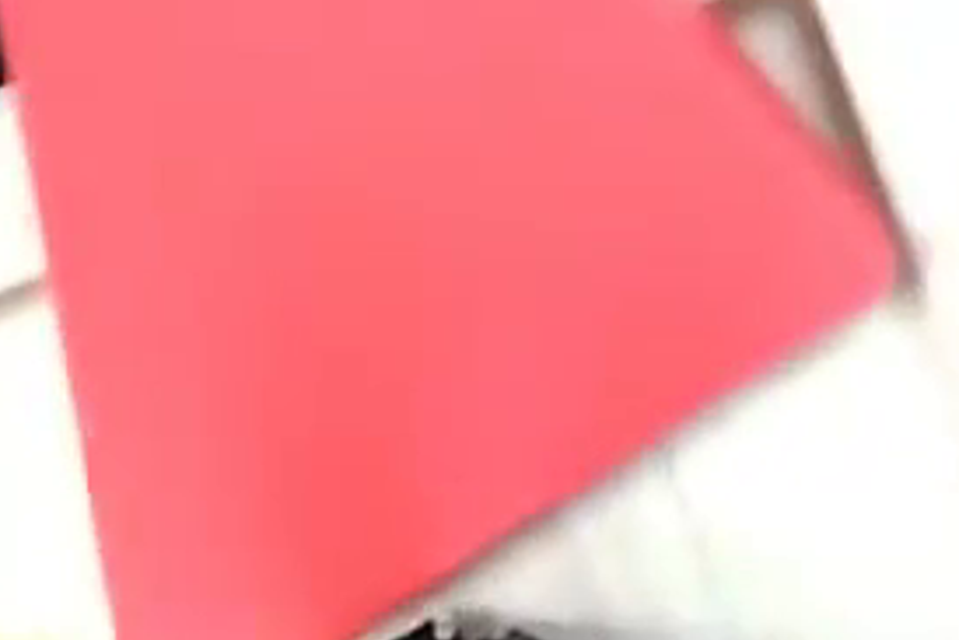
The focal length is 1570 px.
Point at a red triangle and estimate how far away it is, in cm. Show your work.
Pixel: (425, 204)
Edges: (42, 209), (750, 74)
Size in pixels = sqrt((750 - 42)^2 + (209 - 74)^2) = 721 px
Real size: about 4.8 cm
Depth = focal length * real size / size in pixels = 1570 * 4.8 / 721 = 10.5 cm
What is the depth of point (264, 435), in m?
0.114
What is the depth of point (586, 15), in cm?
9.7
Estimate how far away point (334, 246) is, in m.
0.106
